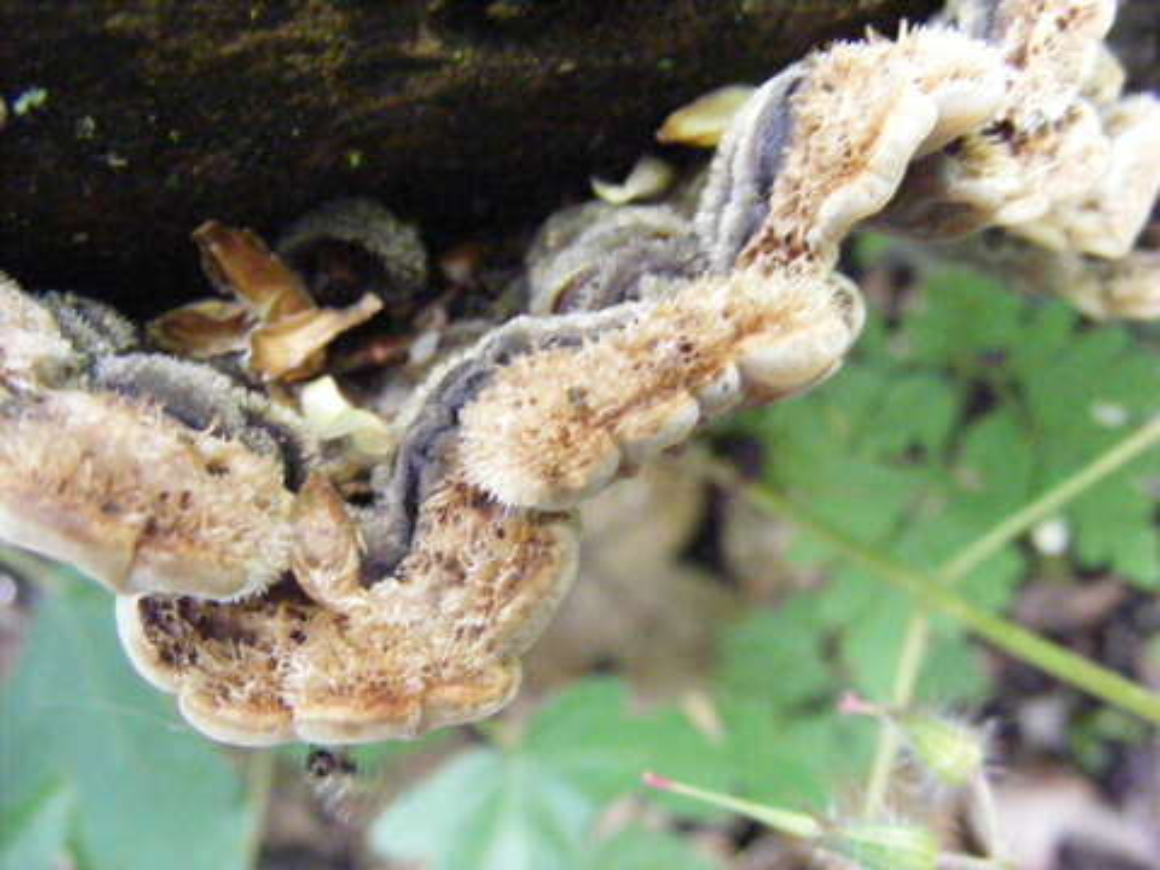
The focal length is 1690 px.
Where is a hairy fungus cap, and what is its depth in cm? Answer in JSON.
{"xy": [361, 631], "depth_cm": 13.1}
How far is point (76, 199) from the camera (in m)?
0.137
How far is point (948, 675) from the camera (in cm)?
22.0
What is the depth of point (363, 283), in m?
0.149
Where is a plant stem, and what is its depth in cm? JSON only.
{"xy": [900, 702], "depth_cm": 18.4}
